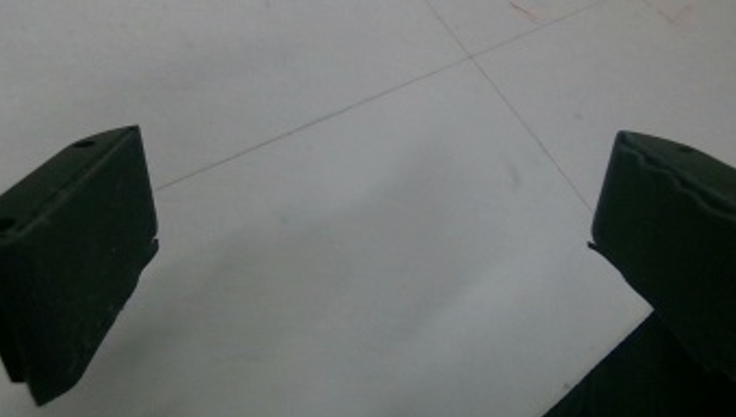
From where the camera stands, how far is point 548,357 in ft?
0.46

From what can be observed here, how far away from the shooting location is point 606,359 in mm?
147

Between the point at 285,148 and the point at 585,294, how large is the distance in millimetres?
105

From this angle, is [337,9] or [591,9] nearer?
[337,9]

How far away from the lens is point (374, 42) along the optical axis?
0.559 feet

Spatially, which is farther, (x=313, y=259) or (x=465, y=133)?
(x=465, y=133)

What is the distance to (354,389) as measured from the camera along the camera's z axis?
0.12 m

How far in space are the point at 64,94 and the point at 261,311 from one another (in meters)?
0.08

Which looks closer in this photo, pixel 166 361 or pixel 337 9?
pixel 166 361

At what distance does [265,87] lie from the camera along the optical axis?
0.15 m

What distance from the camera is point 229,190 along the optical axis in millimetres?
132

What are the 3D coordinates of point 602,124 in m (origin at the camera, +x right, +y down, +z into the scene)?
(0.091, -0.033, 0.187)

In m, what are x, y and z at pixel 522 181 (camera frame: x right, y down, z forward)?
(0.053, -0.009, 0.164)

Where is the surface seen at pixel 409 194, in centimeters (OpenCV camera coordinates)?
(1.3, -0.5, 14.9)

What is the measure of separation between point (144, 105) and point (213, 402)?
85mm

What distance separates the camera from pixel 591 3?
0.22 m

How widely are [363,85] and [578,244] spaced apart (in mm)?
89

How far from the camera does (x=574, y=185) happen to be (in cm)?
17.0

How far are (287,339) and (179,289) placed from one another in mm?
30

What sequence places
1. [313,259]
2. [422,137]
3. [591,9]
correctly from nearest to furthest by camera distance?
[313,259]
[422,137]
[591,9]

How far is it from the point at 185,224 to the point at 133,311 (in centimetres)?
2.5

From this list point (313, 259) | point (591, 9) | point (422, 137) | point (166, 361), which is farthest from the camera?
point (591, 9)

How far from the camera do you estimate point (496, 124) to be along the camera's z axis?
0.561ft
